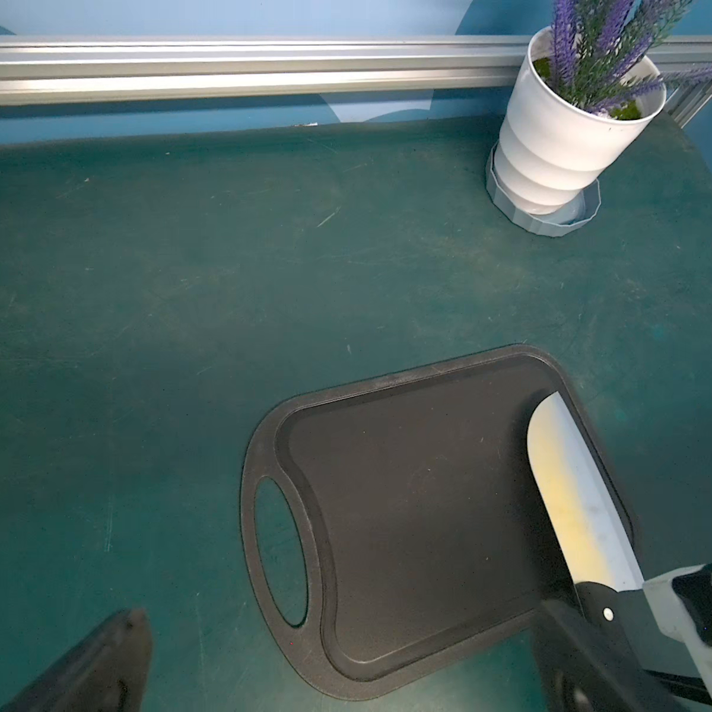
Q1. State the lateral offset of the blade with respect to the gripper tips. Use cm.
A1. right 17.6 centimeters

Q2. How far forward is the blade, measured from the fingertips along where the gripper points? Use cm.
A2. ~17.8 centimeters

